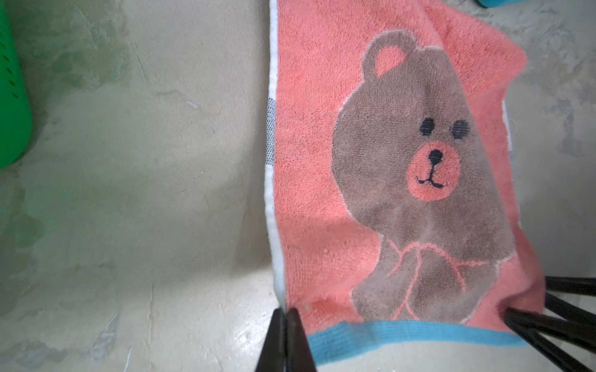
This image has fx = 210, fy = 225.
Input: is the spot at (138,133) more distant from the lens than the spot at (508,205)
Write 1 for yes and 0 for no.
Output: 0
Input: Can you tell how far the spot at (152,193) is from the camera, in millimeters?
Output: The depth is 147 millimetres.
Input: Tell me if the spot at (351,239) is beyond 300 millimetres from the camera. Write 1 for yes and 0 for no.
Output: 0
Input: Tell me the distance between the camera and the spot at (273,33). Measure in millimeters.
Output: Its depth is about 161 millimetres.
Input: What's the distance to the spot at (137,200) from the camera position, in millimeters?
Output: The depth is 145 millimetres.
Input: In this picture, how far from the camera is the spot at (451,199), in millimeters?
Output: That's 161 millimetres.
